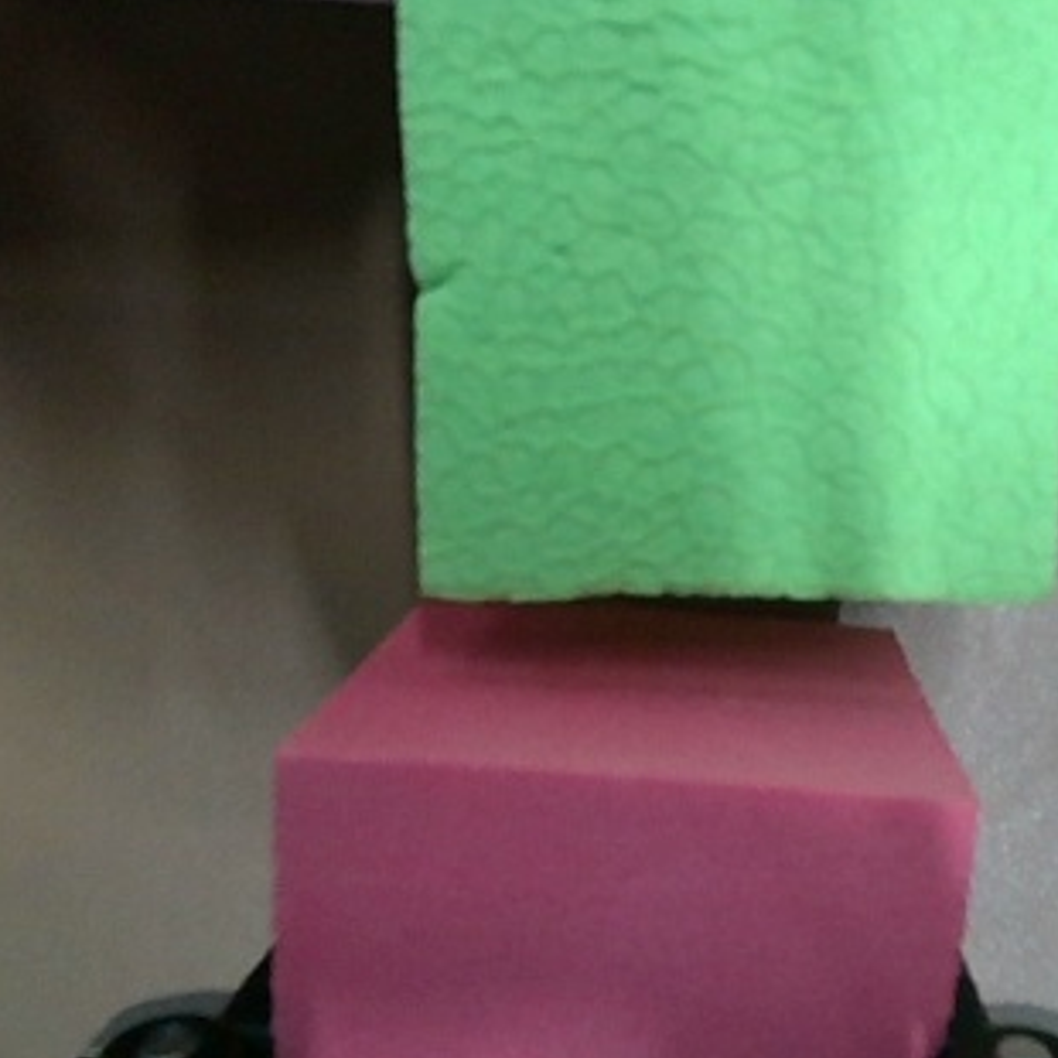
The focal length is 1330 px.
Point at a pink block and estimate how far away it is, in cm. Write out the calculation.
Position in the image: (622, 865)
Endpoints: (276, 939), (956, 943)
Span in the image = sqrt((956 - 276)^2 + (943 - 939)^2) = 680 px
Physical span: about 5.7 cm
Distance = focal length * physical span / span in the image = 1330 * 5.7 / 680 = 11.1 cm
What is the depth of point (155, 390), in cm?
17.8
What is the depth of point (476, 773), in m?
0.108
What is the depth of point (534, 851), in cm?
10.9
